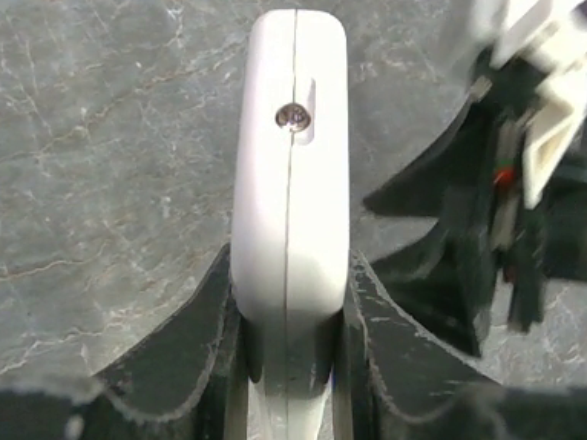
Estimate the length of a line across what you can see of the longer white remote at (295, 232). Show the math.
True size ≈ 1.6 cm
Endpoints: (232, 230), (348, 234)
Apparent size = √((348 − 232)² + (234 − 230)²) = 116 px
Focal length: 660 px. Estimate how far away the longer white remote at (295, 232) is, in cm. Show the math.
Distance from the camera = focal length × true size / apparent size = 660 × 1.6 / 116 = 9.1 cm
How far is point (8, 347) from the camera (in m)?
0.268
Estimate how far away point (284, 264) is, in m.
0.091
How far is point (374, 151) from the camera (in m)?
0.408
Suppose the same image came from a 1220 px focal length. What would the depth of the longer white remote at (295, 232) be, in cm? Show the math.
Distance from the camera = focal length × true size / apparent size = 1220 × 1.6 / 116 = 16.8 cm
